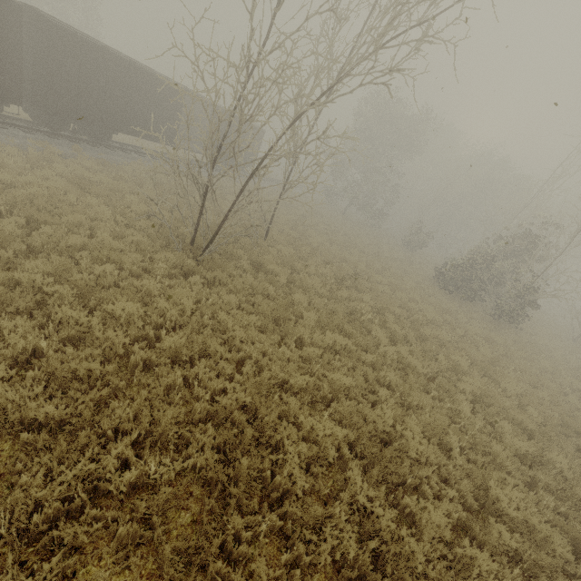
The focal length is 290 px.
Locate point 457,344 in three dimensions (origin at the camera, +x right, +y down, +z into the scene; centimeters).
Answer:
(742, 239, 1288)

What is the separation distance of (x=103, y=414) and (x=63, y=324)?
2.19 metres

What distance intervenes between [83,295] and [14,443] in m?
3.09

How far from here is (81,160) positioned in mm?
14305

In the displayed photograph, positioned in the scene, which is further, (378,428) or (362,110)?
(362,110)

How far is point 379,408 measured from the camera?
257 inches

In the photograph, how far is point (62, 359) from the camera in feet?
15.8

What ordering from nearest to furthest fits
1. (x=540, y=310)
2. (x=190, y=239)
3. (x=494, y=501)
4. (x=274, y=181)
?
1. (x=494, y=501)
2. (x=190, y=239)
3. (x=540, y=310)
4. (x=274, y=181)

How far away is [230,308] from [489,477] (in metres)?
6.90

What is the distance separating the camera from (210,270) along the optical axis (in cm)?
879

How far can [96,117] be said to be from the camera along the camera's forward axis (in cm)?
1560

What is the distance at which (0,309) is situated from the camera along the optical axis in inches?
201

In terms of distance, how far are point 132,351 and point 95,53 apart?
16.7 m

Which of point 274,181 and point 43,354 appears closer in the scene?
point 43,354

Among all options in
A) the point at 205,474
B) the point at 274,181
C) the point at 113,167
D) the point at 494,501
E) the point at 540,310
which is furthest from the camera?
the point at 274,181

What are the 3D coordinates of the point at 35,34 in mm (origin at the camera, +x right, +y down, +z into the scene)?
(-11238, -11318, 12820)

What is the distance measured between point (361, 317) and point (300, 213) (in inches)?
656

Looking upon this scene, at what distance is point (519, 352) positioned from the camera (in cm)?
1378

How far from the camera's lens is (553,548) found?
494 centimetres

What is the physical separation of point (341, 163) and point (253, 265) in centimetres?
2623

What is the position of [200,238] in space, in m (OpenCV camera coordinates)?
(-3.62, -2.09, 11.63)

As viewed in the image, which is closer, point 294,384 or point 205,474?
point 205,474
